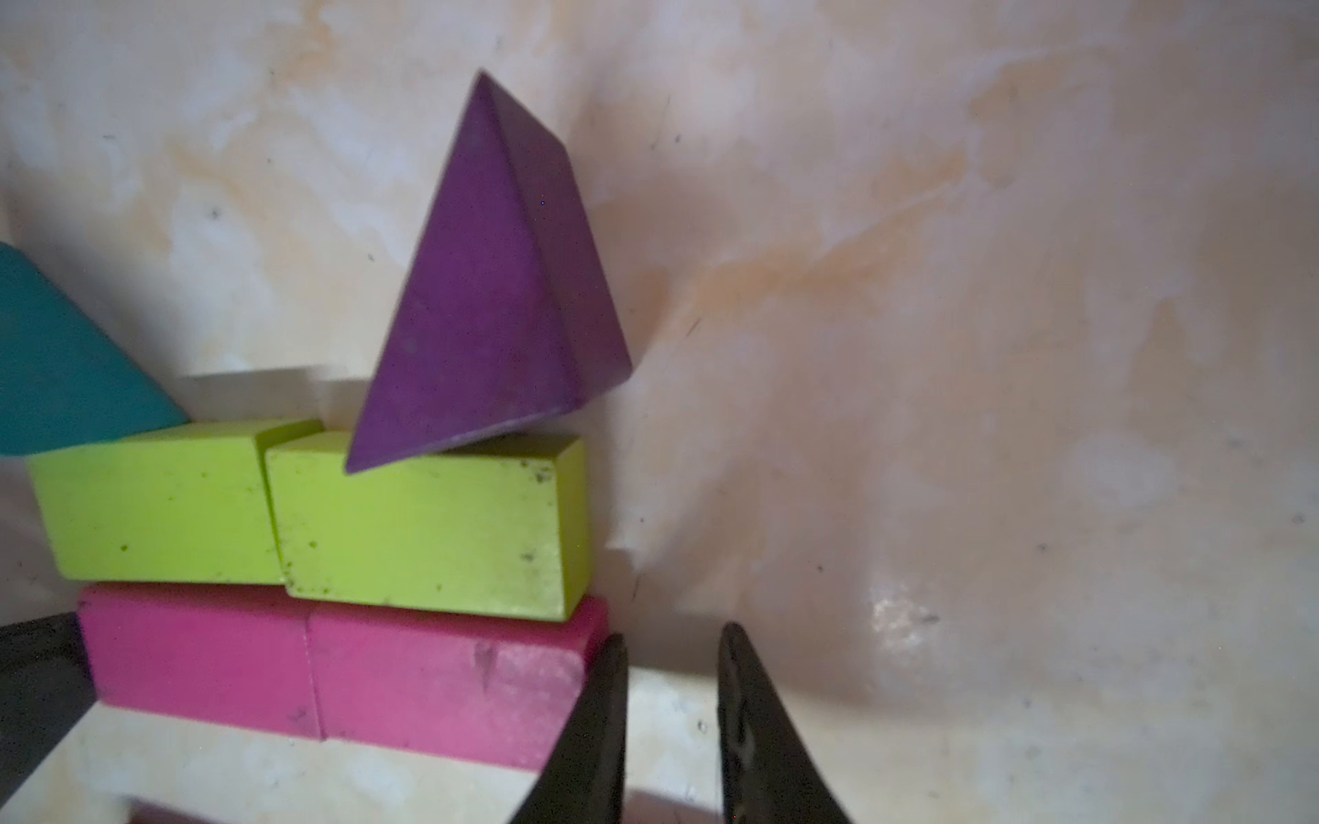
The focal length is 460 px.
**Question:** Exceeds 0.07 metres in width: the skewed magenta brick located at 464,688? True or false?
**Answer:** false

